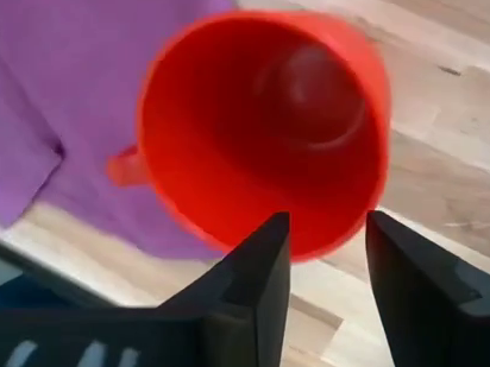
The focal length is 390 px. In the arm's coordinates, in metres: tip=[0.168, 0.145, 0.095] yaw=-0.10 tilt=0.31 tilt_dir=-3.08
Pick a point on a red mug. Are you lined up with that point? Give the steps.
Red mug: pixel (263, 118)
Where the gripper would land: (373, 130)
Gap right in the picture ≈ -0.055 m
Gap up in the picture ≈ 0.001 m
Picture right, in the arm's axes = (cos(yaw), sin(yaw)) = (cos(-0.10), sin(-0.10)) = (0.995, -0.100)
Picture up, in the arm's axes = (-sin(yaw), cos(yaw)) = (0.100, 0.995)
Move = gap right × picture right + gap up × picture up = -0.055 × (0.995, -0.100) + 0.001 × (0.100, 0.995) = (-0.055, 0.006) m
New position = tip + move = (0.168, 0.145) + (-0.055, 0.006) = (0.113, 0.151) m
Length of the move = √((-0.055)² + 0.006²) = 0.055 m
Lined up (within 0.02 m)? 0.055 ≥ 0.02, so no
